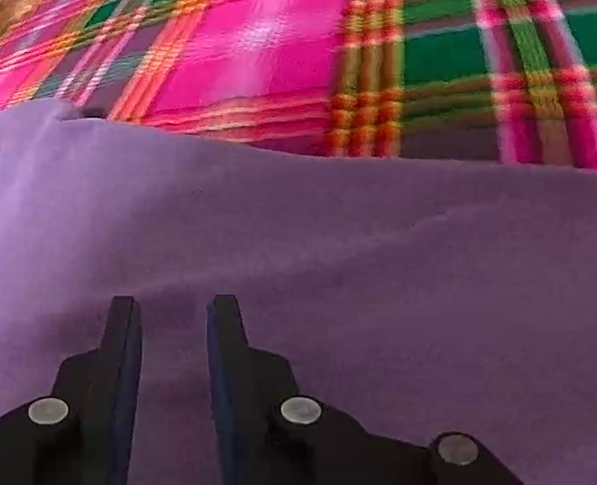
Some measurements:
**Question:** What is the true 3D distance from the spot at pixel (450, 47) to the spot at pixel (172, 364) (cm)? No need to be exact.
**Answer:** My estimate is 16 cm.

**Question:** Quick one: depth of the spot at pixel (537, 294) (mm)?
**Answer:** The camera is 119 mm from the spot at pixel (537, 294).

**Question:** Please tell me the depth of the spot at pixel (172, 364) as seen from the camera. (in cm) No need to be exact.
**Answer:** About 14 cm from the camera.

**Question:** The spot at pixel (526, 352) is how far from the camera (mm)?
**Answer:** About 112 mm.

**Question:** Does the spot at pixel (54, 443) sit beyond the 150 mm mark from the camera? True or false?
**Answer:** false

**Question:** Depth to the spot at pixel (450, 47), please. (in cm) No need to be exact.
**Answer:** The camera is 20 cm from the spot at pixel (450, 47).

